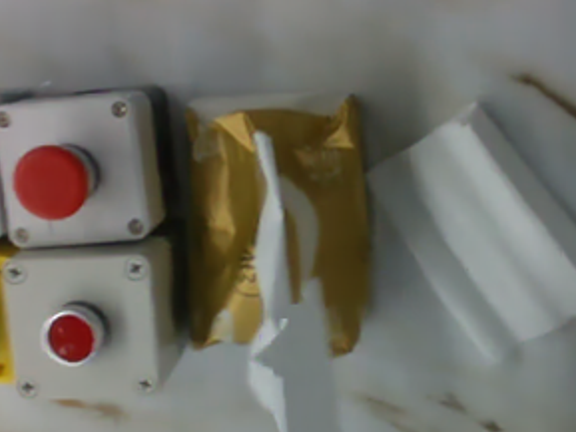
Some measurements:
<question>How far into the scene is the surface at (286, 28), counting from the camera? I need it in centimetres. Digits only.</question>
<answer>48.1</answer>
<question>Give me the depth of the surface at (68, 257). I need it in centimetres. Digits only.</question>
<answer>43.6</answer>
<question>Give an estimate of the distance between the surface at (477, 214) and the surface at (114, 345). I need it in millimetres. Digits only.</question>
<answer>201</answer>
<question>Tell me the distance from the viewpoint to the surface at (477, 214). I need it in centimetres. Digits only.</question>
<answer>48.0</answer>
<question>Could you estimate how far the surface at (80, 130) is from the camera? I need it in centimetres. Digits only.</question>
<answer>43.4</answer>
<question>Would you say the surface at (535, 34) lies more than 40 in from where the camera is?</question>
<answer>No</answer>
